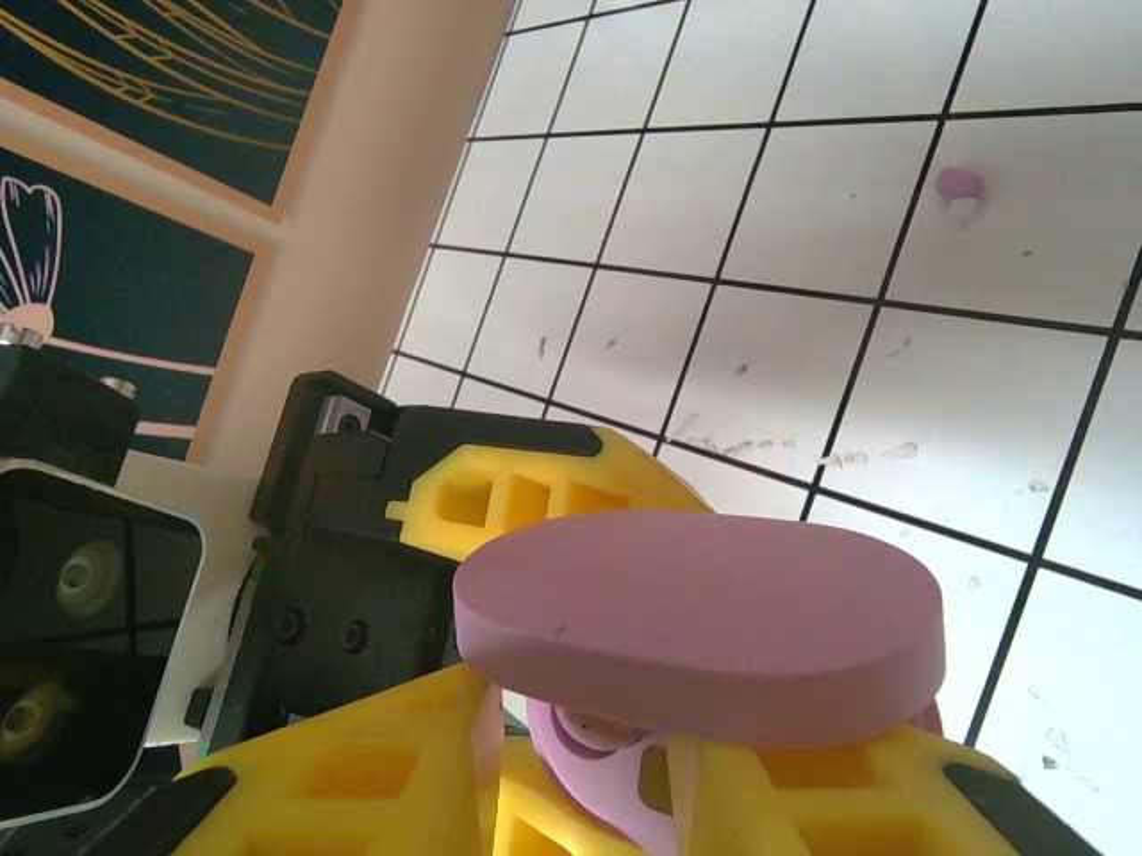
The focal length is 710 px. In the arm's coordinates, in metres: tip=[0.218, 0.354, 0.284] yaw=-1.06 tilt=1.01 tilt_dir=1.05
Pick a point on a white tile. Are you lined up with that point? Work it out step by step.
White tile: at (830, 186)
Going straight down, the gripper lands at: (1006, 686)
Gap right in the picture ≈ -0.032 m
Gap up in the picture ≈ 0.261 m
Picture right, in the arm's axes = (cos(yaw), sin(yaw)) = (cos(-1.06), sin(-1.06)) = (0.489, -0.872)
Picture up, in the arm's axes = (-sin(yaw), cos(yaw)) = (0.872, 0.489)
Move = gap right · picture right + gap up · picture up = -0.032 · (0.489, -0.872) + 0.261 · (0.872, 0.489) = (0.212, 0.156) m
Goal = tip + move = (0.218, 0.354) + (0.212, 0.156) = (0.430, 0.510) m
Distance to move = √(0.212² + 0.156²) = 0.263 m
Lined up (within 0.02 m)? 0.263 ≥ 0.02, so no
